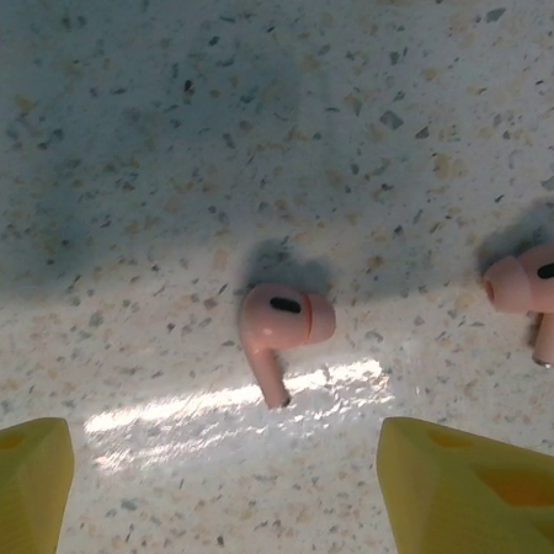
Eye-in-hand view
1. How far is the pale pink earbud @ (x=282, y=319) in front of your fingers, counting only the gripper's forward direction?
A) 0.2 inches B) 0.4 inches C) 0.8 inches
C
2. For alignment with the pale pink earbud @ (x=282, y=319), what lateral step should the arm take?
right 0.5 inches
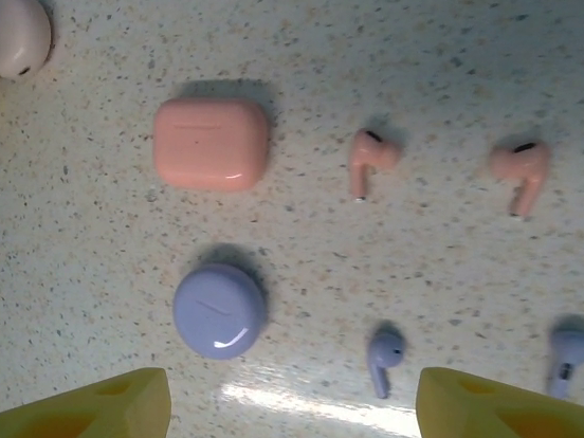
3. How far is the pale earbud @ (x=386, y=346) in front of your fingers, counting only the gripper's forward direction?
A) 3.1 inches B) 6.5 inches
A
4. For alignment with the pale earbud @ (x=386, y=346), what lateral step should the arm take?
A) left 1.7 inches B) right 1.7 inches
B
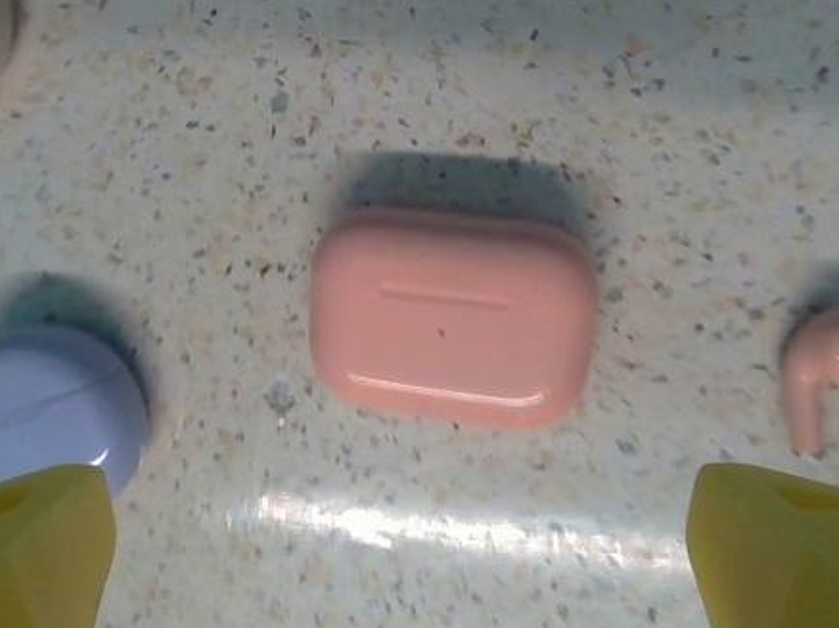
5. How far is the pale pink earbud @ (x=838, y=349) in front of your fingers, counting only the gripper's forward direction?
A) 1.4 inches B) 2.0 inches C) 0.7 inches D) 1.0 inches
B
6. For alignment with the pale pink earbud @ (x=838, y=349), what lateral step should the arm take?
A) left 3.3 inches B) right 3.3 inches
B
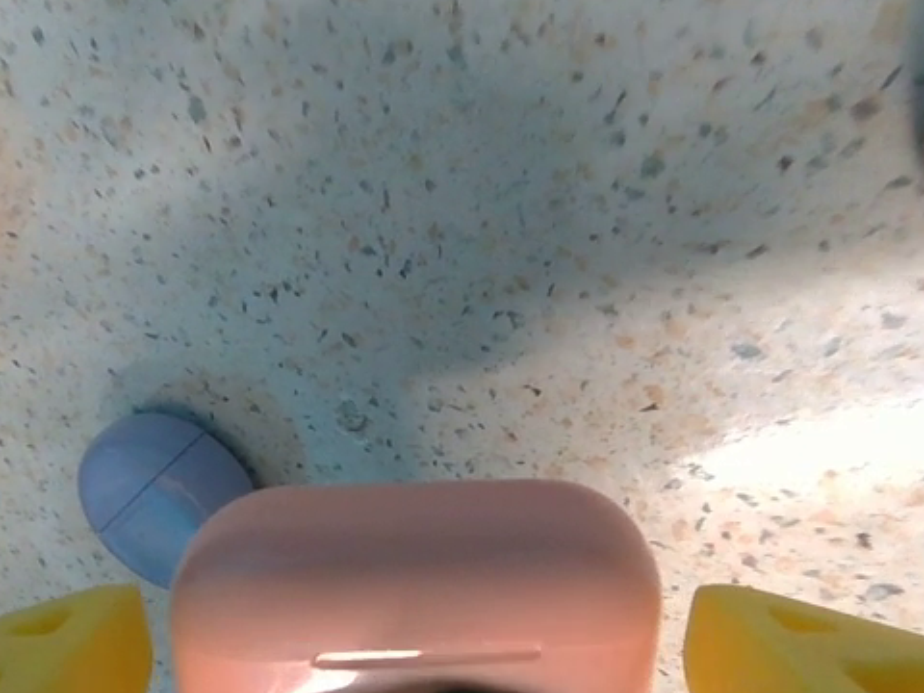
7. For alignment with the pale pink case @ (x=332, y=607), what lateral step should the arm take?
left 0.4 inches
